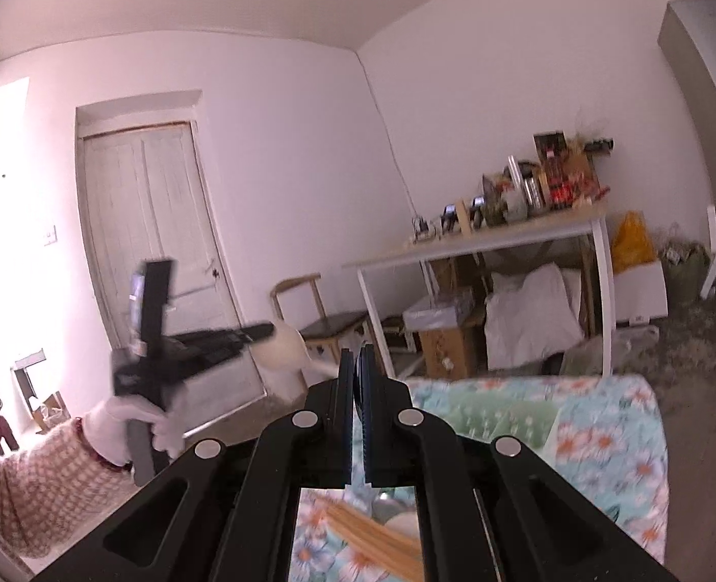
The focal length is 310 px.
[request] Give me the range from the camera to the metal spoon at (391, 505).
[1] 0.2 feet [2] 1.0 feet [3] 0.6 feet [4] 0.4 feet
[reply] [2] 1.0 feet
[request] The point at (426, 163) and the point at (514, 340): which of them is farther from the lens?
[1] the point at (514, 340) [2] the point at (426, 163)
[reply] [2] the point at (426, 163)
[request] farther from camera: the point at (381, 217) than the point at (104, 269)?
[1] No [2] Yes
[reply] [2] Yes
[request] Depth to the point at (318, 201), please.
[1] 29.5 feet [2] 6.9 feet [3] 61.1 feet [4] 14.3 feet
[reply] [2] 6.9 feet
